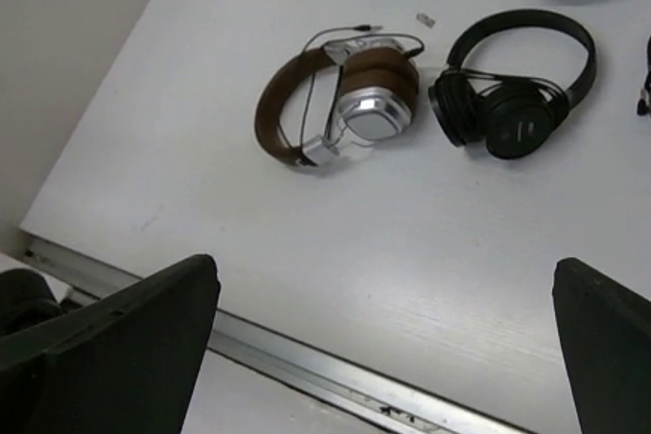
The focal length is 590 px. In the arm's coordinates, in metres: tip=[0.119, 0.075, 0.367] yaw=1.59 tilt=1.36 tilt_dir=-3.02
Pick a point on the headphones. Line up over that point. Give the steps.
Headphones: pixel (517, 111)
Going straight down, the gripper lands at: (602, 414)
Error right in the image ≈ -0.030 m
Error up in the image ≈ 0.243 m
Image right, in the arm's axes = (cos(yaw), sin(yaw)) = (cos(1.59), sin(1.59)) = (-0.019, 1.000)
Image up, in the arm's axes = (-sin(yaw), cos(yaw)) = (-1.000, -0.019)
Move = error right * image right + error up * image up = -0.030 * (-0.019, 1.000) + 0.243 * (-1.000, -0.019) = (-0.242, -0.035) m
New position = tip + move = (0.119, 0.075) + (-0.242, -0.035) = (-0.123, 0.040) m
Length of the move = sqrt((-0.242)^2 + (-0.035)^2) = 0.245 m
Already lined up (within 0.02 m)? 0.245 >= 0.02, so no
